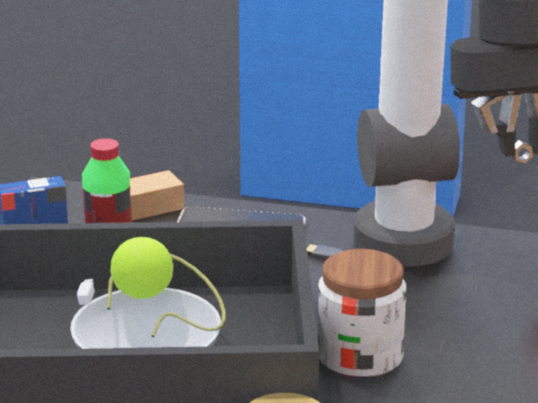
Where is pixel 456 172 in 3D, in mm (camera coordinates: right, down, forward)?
(200, -31, 1713)

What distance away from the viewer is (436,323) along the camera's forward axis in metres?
1.64

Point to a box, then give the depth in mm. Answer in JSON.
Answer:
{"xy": [155, 195], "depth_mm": 1840}

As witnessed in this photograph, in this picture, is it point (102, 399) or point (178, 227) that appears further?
point (178, 227)

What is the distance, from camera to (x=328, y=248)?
176.5 cm

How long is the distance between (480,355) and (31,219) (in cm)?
51.5

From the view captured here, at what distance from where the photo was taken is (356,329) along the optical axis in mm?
1513

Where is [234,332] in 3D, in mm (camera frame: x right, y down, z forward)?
(-35, 132, 1614)

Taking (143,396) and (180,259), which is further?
(180,259)

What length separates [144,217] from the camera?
184.4cm

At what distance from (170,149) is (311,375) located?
2.04 meters

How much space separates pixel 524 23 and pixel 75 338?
527 mm

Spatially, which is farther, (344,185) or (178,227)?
(344,185)

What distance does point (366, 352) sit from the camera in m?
1.52

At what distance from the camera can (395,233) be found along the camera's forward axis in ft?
5.70

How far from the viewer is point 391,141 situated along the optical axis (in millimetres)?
1685

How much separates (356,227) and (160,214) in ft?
0.79

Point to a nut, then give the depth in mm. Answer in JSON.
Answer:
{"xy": [527, 154], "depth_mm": 1358}

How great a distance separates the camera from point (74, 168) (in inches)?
133.04
